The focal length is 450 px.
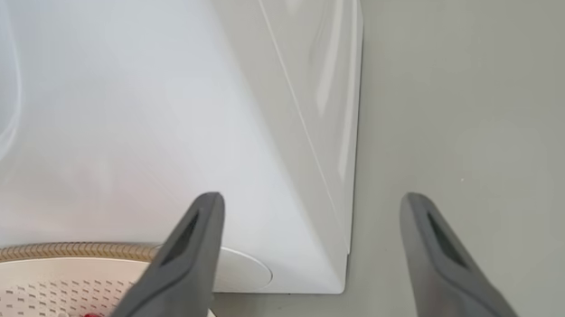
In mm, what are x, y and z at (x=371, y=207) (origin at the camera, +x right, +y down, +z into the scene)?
(102, 56, 499)

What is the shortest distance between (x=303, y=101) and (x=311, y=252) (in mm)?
123

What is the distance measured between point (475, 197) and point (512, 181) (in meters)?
0.044

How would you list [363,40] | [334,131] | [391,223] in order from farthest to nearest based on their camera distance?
[363,40] → [391,223] → [334,131]

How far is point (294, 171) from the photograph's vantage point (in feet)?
0.933

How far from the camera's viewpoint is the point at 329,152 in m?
0.386

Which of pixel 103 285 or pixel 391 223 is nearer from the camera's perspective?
pixel 103 285

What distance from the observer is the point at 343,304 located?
0.438 meters

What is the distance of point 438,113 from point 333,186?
243 mm

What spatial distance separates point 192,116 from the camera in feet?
0.788

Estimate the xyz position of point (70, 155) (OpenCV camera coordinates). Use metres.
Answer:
(-0.135, -0.001, 0.285)

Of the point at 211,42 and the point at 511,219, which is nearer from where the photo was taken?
the point at 211,42

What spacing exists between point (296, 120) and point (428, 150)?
29.2 centimetres

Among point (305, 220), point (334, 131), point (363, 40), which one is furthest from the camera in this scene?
point (363, 40)

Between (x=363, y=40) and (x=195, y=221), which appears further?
(x=363, y=40)

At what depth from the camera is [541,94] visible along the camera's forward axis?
533mm

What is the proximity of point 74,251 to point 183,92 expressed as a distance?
0.779 feet

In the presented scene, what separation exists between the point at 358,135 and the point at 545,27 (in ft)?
1.025

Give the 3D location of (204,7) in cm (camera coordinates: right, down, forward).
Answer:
(-3.2, -6.2, 18.6)

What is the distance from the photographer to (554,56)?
22.28 inches

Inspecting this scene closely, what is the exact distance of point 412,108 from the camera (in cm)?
57.6

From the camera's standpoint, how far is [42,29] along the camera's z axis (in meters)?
0.205

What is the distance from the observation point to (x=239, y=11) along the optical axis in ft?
0.685
